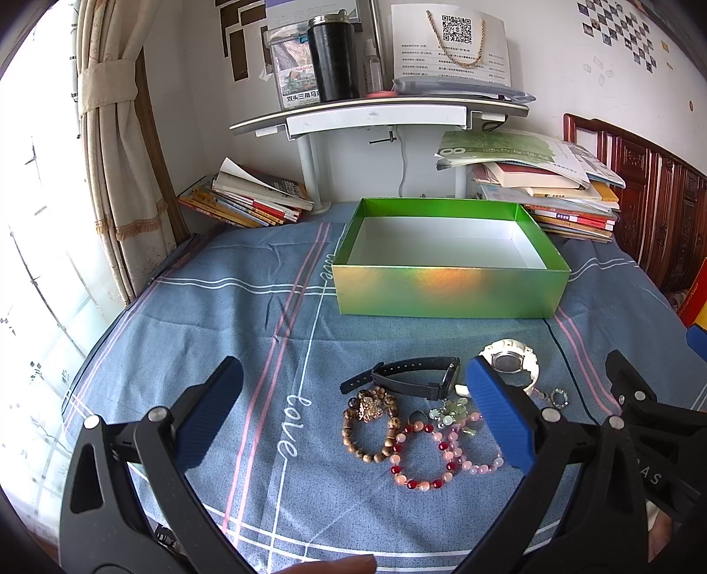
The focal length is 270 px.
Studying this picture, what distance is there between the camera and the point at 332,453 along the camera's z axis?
0.195 meters

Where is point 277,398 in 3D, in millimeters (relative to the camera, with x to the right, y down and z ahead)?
(-75, 117, 244)

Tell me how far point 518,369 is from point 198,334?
38.8cm

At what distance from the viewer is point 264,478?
0.573ft

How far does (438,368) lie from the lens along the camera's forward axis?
0.790 ft

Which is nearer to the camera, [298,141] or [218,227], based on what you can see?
[298,141]

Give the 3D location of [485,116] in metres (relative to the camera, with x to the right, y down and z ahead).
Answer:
(0.192, -0.239, 0.308)

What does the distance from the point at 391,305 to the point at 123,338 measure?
17.00 inches

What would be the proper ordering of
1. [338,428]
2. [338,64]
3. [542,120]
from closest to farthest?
[338,428], [338,64], [542,120]

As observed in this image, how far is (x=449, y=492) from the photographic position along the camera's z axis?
152 millimetres

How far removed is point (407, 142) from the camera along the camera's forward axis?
0.575 m

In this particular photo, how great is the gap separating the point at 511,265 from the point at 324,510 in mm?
393

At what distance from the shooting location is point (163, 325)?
349 mm

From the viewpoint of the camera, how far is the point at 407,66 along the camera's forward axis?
382 mm

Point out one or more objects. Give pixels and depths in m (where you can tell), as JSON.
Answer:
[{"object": "small white shelf table", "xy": [380, 115], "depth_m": 0.305}, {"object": "white watch", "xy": [513, 360], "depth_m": 0.220}, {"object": "open green box", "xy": [446, 292], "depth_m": 0.279}, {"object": "black watch", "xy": [411, 380]}, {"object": "brown bead bracelet", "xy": [369, 431]}, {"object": "red-and-pink bead bracelet", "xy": [420, 459]}]

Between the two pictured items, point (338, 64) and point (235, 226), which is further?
point (235, 226)

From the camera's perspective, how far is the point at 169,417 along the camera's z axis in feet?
0.202

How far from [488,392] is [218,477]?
0.232 meters
